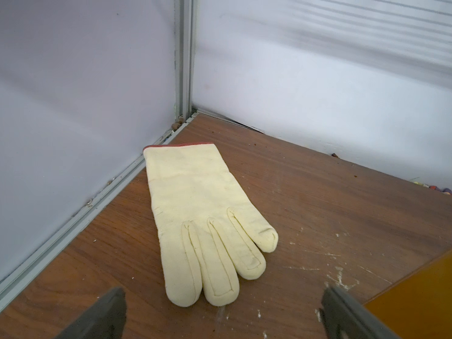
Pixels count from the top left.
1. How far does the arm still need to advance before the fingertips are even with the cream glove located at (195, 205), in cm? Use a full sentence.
The gripper's remaining advance to be level with the cream glove located at (195, 205) is 17.0 centimetres.
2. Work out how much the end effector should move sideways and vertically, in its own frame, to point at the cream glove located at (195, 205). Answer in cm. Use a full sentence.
The gripper should go 3.5 centimetres to the left and 6.5 centimetres down.
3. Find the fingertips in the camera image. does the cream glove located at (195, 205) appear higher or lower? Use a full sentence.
The cream glove located at (195, 205) is higher in the camera image.
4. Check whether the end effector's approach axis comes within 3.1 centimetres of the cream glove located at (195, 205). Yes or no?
no
